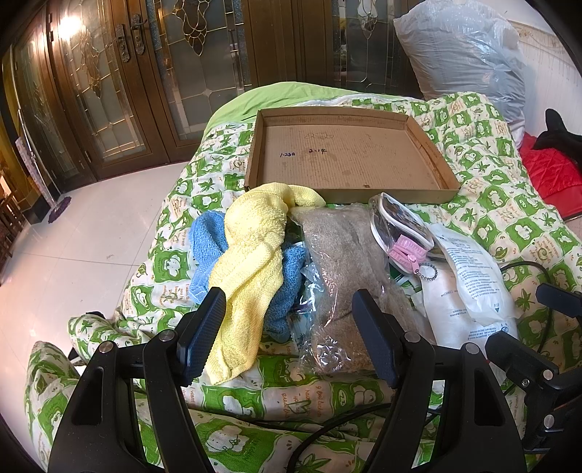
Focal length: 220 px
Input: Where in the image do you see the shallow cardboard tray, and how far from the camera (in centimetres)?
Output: column 349, row 160, 32.0 cm
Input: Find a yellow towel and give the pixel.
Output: column 254, row 255
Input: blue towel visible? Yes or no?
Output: yes
